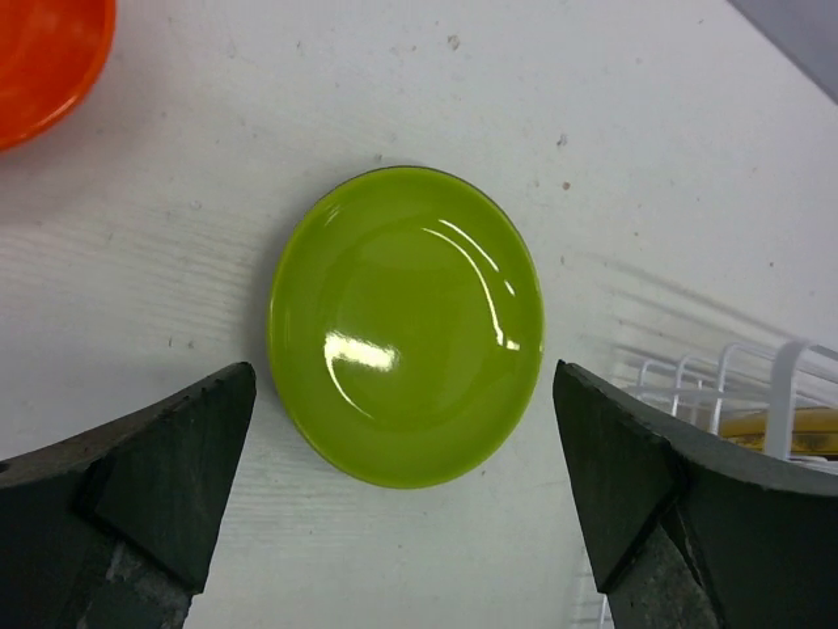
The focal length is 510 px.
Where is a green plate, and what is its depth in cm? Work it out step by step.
Location: (406, 320)
Edge pixels: (397, 486), (413, 168)
Apparent size = sqrt((413 - 397)**2 + (486 - 168)**2) = 318 px
True size ~ 14.9 cm
Depth = focal length * true size / apparent size = 510 * 14.9 / 318 = 23.9 cm
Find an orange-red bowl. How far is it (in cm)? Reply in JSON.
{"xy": [54, 39], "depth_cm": 16.1}
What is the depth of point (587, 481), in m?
0.122
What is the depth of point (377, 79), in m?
0.254
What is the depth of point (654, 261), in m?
0.360
